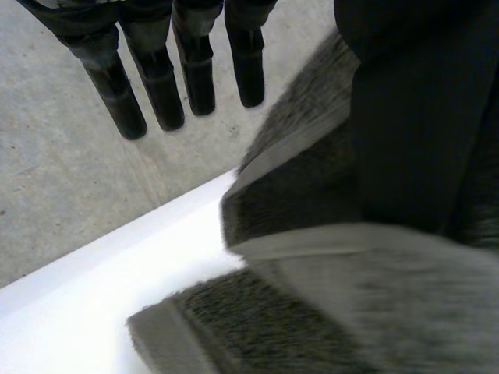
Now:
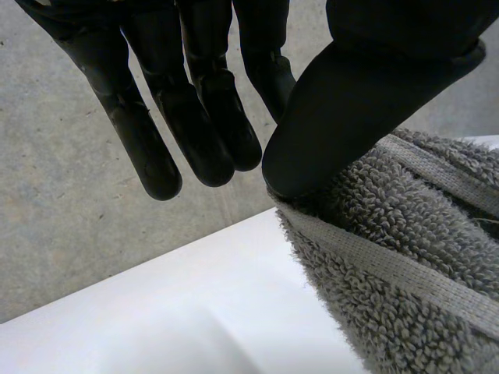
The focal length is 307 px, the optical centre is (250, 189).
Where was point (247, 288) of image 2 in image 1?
[154, 260]
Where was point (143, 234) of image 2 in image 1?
[58, 226]
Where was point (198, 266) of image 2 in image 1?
[115, 250]
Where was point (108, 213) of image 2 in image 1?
[12, 207]
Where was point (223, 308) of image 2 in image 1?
[125, 283]
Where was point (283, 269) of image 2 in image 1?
[194, 237]
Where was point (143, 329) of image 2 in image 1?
[37, 319]
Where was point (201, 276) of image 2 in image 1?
[114, 257]
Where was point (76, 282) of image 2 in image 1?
out of view
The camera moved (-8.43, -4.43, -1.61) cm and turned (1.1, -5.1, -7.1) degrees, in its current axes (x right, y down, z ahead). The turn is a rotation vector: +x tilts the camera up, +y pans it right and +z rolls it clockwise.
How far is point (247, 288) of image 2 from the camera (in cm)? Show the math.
In image 1: (154, 260)
Lens distortion: small
Without the rotation = (154, 260) rotated by (-1.1, 5.1, 7.1) degrees = (175, 254)
Parallax in x = 175 − 247 = -72 px
Pixels from centre = 175 − 250 = -75 px
Depth = (focal length × move right − pixels from centre × move ahead) / parallax = (307 × (-8.43) − (-75) × (-1.61)) / (-72) = (-2588.01 − 120.75) / (-72) = -2708.76 / (-72) = 37.6 cm
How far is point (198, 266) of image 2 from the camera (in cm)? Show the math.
In image 1: (115, 250)
Lens distortion: small
Without the rotation = (115, 250) rotated by (-1.1, 5.1, 7.1) degrees = (139, 239)
Parallax in x = 139 − 198 = -59 px
Pixels from centre = 139 − 250 = -111 px
Depth = (focal length × move right − pixels from centre × move ahead) / parallax = (307 × (-8.43) − (-111) × (-1.61)) / (-59) = (-2588.01 − 178.71) / (-59) = -2766.72 / (-59) = 46.9 cm
